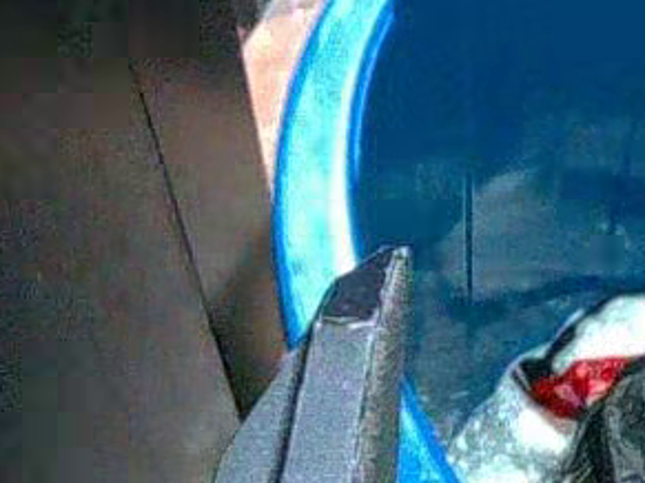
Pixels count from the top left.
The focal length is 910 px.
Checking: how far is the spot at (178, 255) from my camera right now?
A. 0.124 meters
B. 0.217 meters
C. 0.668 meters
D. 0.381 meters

D

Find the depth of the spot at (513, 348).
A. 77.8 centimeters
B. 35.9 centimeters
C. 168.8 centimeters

B

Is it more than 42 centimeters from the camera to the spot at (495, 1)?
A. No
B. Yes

A

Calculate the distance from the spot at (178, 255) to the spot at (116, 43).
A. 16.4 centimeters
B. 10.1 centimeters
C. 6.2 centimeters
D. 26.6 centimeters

B

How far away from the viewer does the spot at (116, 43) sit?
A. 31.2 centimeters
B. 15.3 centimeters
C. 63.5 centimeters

A

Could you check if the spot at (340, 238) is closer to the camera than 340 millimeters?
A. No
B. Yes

B

